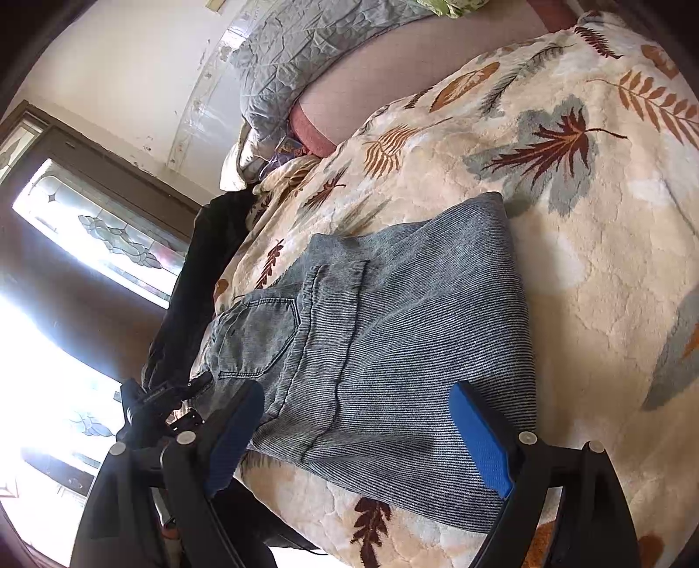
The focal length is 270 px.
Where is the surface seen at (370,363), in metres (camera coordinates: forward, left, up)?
(0.158, -0.010, -0.033)

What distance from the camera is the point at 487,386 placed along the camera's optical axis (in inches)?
4.04

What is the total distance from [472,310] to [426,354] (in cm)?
3.3

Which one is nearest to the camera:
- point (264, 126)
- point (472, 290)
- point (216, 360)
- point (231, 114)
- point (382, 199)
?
point (472, 290)

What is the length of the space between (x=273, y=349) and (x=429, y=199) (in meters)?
0.22

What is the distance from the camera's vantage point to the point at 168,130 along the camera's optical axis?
2.796 ft

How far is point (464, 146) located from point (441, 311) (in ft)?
0.58

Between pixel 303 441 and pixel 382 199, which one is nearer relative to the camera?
pixel 303 441

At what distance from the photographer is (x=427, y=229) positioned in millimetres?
177

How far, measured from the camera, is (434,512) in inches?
3.48

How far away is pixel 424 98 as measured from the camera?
1.177ft

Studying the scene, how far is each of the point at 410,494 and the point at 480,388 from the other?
58 millimetres

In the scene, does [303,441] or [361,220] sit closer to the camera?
[303,441]

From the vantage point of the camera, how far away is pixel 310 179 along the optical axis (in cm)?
59.1

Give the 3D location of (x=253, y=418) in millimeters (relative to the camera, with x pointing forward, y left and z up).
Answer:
(96, 40, -44)

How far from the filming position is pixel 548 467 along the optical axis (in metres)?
0.05

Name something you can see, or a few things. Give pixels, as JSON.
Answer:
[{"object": "leaded-glass window", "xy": [109, 236]}]

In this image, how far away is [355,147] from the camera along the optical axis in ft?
1.46
